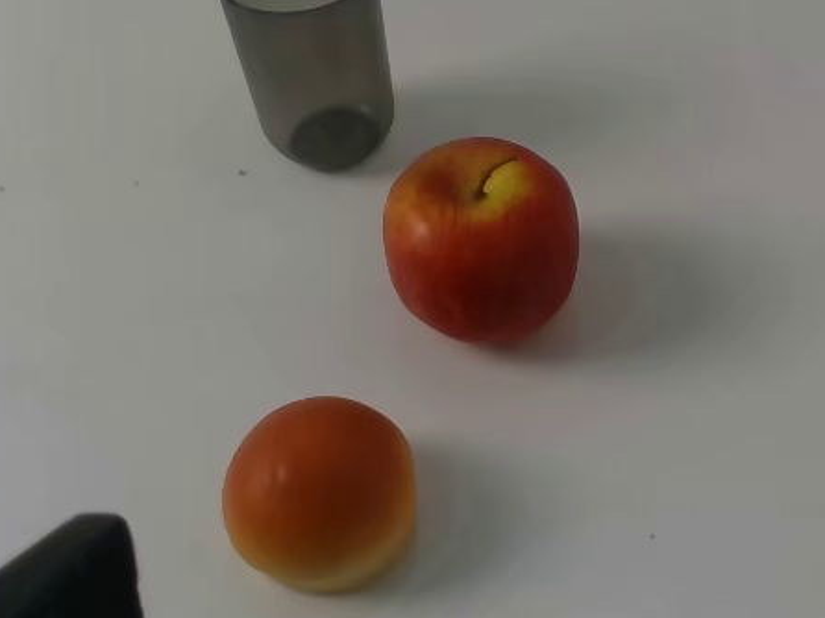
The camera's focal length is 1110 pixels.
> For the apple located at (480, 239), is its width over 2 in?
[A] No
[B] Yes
[B]
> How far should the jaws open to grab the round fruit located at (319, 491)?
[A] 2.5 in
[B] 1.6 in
[A]
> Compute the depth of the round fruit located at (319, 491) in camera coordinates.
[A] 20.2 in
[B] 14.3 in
[B]
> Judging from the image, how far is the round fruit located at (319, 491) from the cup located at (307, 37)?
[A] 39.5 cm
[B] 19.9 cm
[B]
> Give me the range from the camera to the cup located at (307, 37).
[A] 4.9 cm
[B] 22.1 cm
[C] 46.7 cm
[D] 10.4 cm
[C]
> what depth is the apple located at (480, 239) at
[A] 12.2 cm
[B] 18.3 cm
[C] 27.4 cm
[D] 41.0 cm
[D]
